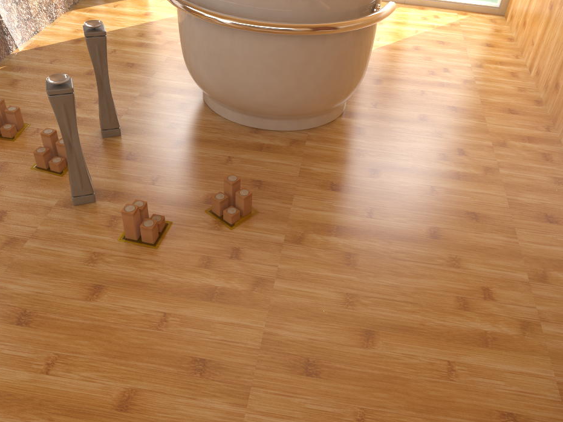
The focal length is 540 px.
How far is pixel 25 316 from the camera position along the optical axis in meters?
1.55

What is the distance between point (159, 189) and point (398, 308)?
0.98m

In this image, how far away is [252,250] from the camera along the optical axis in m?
1.82

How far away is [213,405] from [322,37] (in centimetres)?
134

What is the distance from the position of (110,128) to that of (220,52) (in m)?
0.58

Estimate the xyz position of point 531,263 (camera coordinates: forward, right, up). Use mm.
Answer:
(1861, 867, -181)

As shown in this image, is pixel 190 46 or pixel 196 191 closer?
pixel 196 191

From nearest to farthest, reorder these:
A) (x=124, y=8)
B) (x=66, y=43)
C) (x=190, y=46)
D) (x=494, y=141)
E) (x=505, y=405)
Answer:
(x=505, y=405), (x=190, y=46), (x=494, y=141), (x=66, y=43), (x=124, y=8)

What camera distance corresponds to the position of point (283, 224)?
193 centimetres

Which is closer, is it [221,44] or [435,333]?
[435,333]

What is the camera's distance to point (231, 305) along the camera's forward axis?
1.63m

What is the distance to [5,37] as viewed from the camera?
269cm

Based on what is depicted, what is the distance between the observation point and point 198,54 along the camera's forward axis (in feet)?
7.08

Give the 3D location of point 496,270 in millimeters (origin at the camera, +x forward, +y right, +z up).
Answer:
(1822, 729, -202)

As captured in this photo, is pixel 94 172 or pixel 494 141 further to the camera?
pixel 494 141

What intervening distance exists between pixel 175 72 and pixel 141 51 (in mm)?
316

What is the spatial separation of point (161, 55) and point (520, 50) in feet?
7.06

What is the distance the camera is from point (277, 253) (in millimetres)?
1813

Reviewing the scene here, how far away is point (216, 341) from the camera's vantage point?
1.53m

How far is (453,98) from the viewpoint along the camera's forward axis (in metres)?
2.75

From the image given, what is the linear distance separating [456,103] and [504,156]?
1.56 feet

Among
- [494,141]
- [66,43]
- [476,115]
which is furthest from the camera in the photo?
[66,43]

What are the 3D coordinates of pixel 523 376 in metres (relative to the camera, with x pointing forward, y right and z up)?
(1.51, 0.68, -0.47)
